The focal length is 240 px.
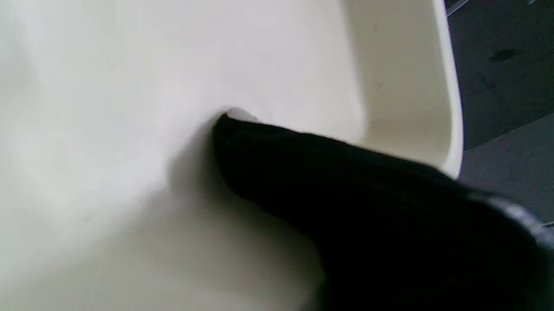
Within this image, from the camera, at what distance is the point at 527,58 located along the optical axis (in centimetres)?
165.3

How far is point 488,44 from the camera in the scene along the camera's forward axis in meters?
1.785

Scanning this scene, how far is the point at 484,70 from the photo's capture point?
181.5cm

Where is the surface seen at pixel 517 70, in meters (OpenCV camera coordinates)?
(1.807, -0.636, 1.695)

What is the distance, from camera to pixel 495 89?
5.842ft

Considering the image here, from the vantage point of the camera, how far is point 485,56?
5.921ft

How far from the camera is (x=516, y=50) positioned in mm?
1687

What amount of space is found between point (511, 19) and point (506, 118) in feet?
2.325

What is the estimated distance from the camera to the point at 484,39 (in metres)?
1.794

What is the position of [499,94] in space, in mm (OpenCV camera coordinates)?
(1737, -479, 1767)

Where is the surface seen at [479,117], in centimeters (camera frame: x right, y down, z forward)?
(164.5, -31.3, 184.5)

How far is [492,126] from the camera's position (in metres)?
1.795

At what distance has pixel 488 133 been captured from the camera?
181.5 cm
